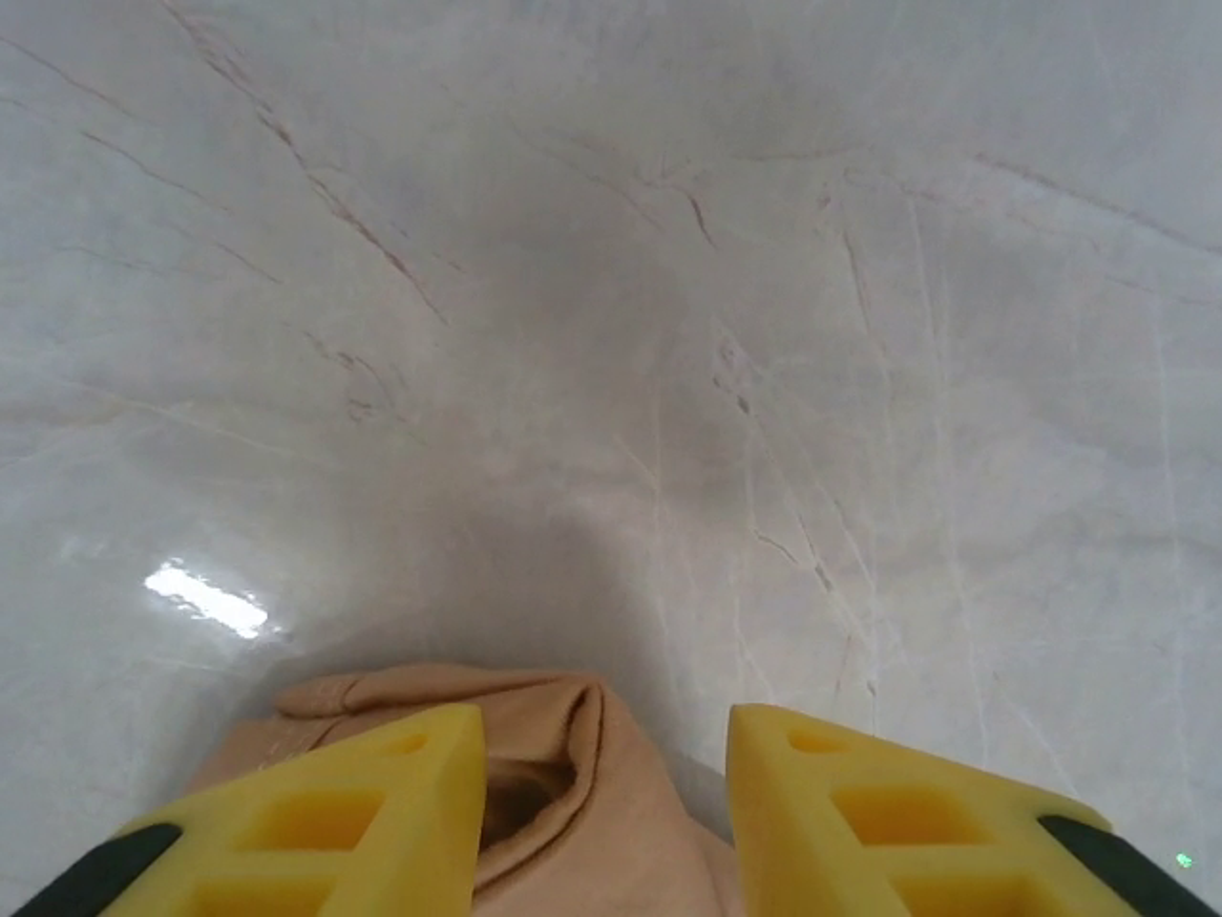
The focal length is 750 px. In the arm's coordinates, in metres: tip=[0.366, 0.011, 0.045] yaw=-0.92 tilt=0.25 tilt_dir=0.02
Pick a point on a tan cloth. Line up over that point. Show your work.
Tan cloth: pixel (592, 835)
Going straight down, the gripper lands at: (581, 649)
Offset right in the image ≈ 0.000 m
Offset up in the image ≈ -0.024 m
Image right, in the arm's axes = (cos(yaw), sin(yaw)) = (cos(-0.92), sin(-0.92)) = (0.606, -0.796)
Image up, in the arm's axes = (-sin(yaw), cos(yaw)) = (0.796, 0.606)
Move = offset right × image right + offset up × image up = 0.000 × (0.606, -0.796) + (-0.024) × (0.796, 0.606) = (-0.019, -0.015) m
Target = tip + move = (0.366, 0.011) + (-0.019, -0.015) = (0.347, -0.004) m
Distance to move = √((-0.019)² + (-0.015)²) = 0.024 m
Lined up to begin with (within 0.02 m)? 0.024 ≥ 0.02, so no
